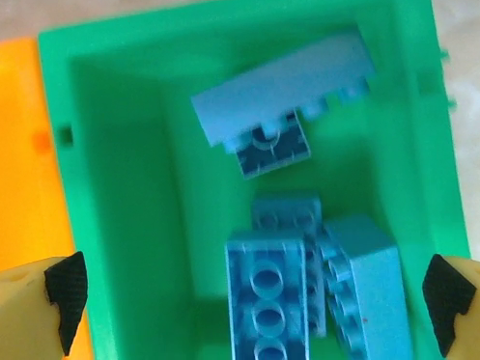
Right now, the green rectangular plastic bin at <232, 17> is 73 mm from the gripper tips.
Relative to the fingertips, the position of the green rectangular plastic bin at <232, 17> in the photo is higher.
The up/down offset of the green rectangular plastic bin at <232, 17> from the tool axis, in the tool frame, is 54 mm up.
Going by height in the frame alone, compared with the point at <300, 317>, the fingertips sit higher.
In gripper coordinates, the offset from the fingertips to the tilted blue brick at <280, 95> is 10 mm right, 26 mm up and 59 mm forward.
